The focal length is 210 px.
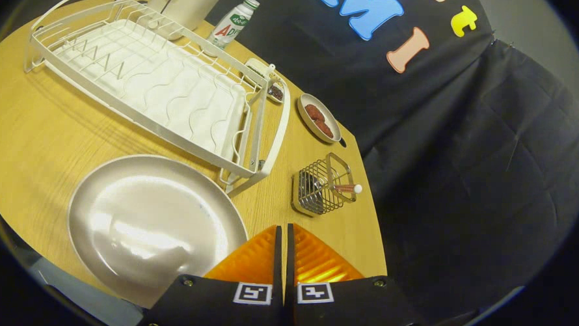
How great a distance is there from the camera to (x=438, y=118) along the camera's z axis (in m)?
0.94

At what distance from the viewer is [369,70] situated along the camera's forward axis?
851 mm

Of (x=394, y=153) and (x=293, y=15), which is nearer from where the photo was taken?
(x=293, y=15)

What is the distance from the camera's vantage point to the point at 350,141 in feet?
2.75

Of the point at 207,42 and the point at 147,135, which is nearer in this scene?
the point at 147,135

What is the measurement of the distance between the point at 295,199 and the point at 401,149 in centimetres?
94.1

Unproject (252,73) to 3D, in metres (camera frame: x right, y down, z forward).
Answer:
(-0.071, -0.192, 0.363)

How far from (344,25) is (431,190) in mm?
948

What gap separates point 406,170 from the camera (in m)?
1.03

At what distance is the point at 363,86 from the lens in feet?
3.01

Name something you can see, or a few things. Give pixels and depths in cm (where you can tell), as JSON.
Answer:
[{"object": "white dish rack", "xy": [153, 77], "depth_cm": 25.1}, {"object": "wooden table", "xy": [42, 128]}, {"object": "small bottle", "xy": [234, 23], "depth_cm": 34.8}, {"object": "round pale plate", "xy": [153, 222], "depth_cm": 17.1}, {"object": "small wire basket", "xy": [322, 187]}]

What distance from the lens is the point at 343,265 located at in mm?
92

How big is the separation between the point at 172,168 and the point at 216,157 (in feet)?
0.17

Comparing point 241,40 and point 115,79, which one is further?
point 241,40

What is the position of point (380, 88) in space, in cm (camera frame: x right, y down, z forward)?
(45.5, -41.7, 92.9)

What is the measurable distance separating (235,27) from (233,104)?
0.698ft

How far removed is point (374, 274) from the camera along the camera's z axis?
0.42 m

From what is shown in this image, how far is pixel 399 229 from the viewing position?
914 millimetres
